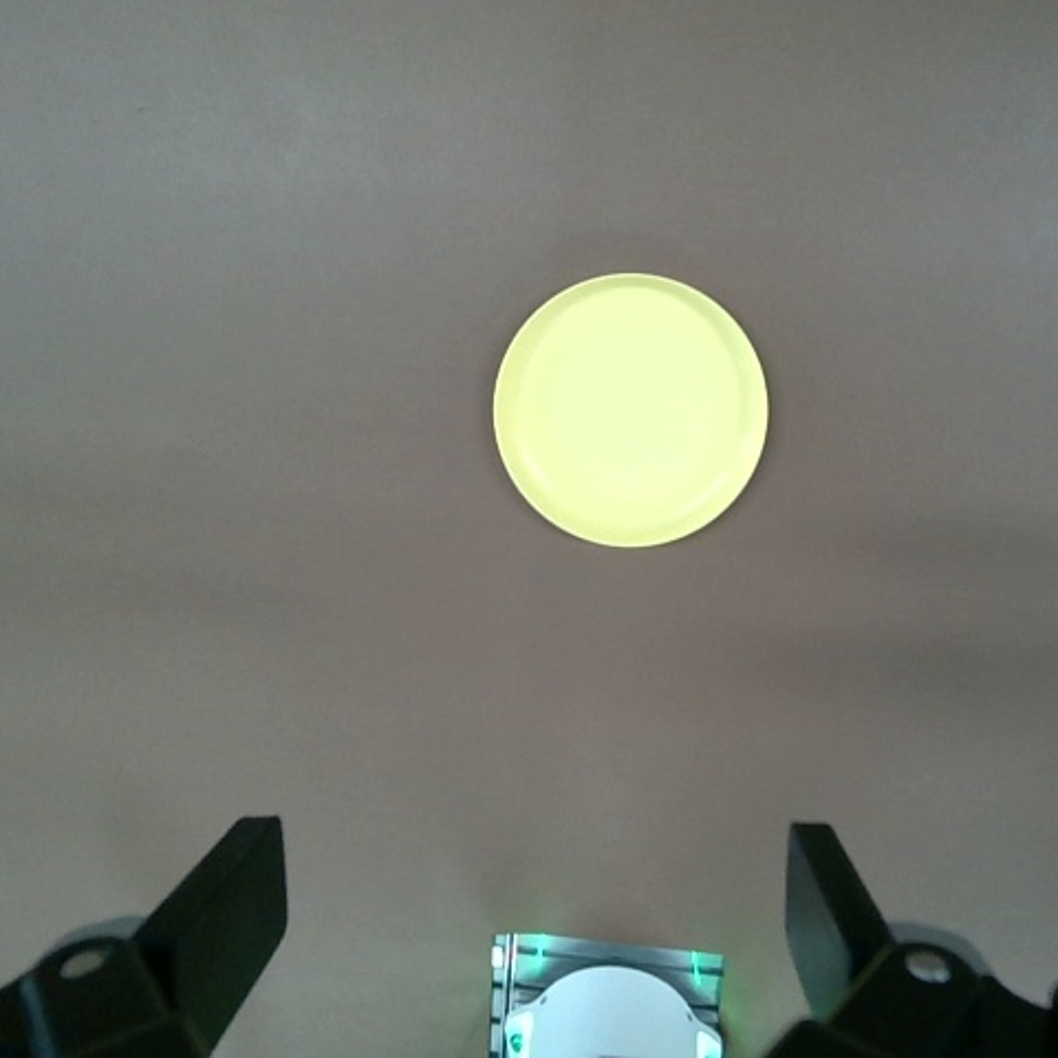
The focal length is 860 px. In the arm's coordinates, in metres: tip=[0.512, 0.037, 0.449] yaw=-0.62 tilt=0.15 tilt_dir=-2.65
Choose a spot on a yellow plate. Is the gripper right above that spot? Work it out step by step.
Yellow plate: pixel (629, 391)
Going straight down, the gripper lands at: (625, 456)
Error right in the picture ≈ 0.003 m
Error up in the picture ≈ 0.046 m
Picture right, in the arm's axes = (cos(yaw), sin(yaw)) = (cos(-0.62), sin(-0.62)) = (0.814, -0.581)
Picture up, in the arm's axes = (-sin(yaw), cos(yaw)) = (0.581, 0.814)
Move = error right × picture right + error up × picture up = 0.003 × (0.814, -0.581) + 0.046 × (0.581, 0.814) = (0.029, 0.036) m
Goal = tip + move = (0.512, 0.037) + (0.029, 0.036) = (0.541, 0.073) m
Length of the move = √(0.029² + 0.036²) = 0.046 m
Lined up (within 0.02 m)? 0.046 ≥ 0.02, so no
